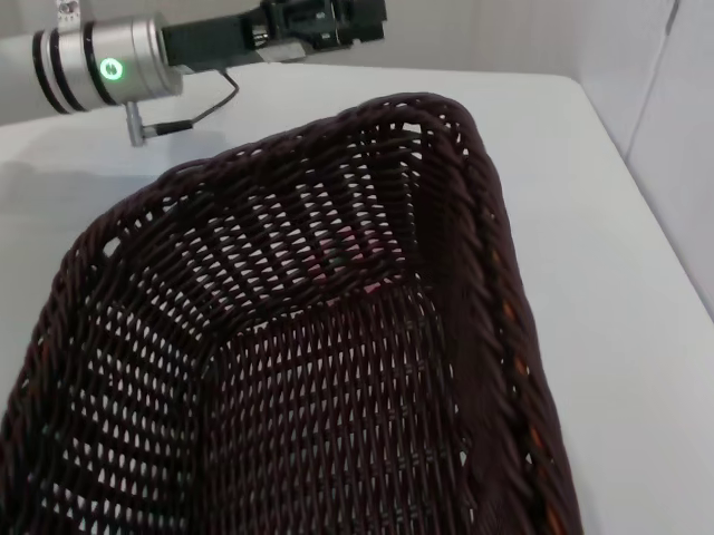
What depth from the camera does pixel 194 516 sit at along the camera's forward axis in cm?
38.3

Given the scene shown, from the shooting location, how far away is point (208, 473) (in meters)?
0.40
